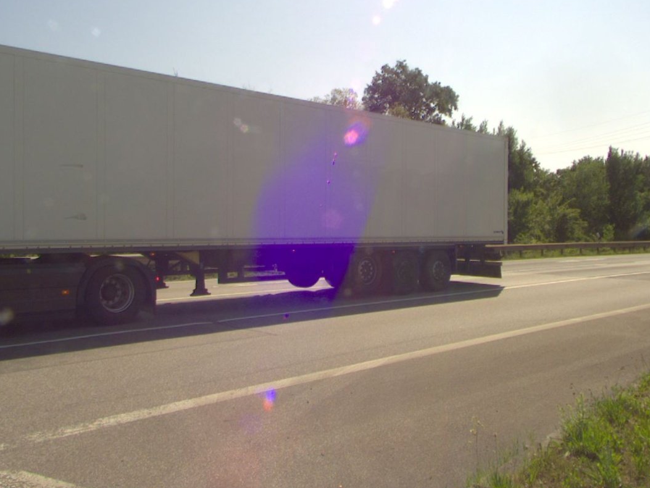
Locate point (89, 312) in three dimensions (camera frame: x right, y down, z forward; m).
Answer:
(-3.68, 1.04, 9.40)

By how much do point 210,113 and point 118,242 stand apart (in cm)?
276

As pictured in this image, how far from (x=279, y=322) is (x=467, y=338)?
3.17 m

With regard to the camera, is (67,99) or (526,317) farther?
(526,317)

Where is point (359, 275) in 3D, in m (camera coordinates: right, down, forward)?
(0.76, 0.65, 13.38)

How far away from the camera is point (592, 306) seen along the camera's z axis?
12429 millimetres

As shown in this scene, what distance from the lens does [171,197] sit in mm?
10174

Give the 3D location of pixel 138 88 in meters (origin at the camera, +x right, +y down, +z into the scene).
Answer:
(-3.04, -2.44, 9.72)

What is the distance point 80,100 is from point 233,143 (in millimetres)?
2794

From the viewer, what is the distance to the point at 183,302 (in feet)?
41.6

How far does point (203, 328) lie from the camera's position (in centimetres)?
937

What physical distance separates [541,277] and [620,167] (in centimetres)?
5352

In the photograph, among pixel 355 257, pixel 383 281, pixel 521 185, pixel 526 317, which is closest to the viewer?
pixel 526 317

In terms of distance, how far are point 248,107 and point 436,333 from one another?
5297mm

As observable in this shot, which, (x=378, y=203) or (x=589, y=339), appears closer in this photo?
(x=589, y=339)

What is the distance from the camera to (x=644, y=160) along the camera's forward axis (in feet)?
253

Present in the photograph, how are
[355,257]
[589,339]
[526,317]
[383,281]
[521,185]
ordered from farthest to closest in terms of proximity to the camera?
[521,185], [383,281], [355,257], [526,317], [589,339]

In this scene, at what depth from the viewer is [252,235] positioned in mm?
11340

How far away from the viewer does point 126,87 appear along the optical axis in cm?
959

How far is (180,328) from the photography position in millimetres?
9329

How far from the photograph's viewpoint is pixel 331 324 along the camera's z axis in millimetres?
9822

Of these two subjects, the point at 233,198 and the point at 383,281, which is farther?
the point at 383,281

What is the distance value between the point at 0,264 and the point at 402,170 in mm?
8528
